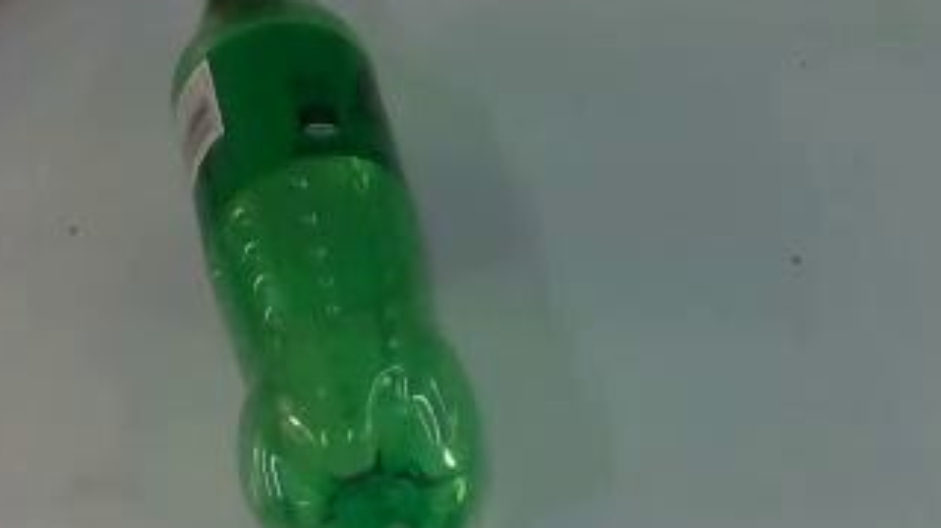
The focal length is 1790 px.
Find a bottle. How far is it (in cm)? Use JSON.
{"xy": [361, 440], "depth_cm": 43.2}
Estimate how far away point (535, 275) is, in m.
0.530
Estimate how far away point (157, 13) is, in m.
0.615
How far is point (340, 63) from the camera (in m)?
0.509
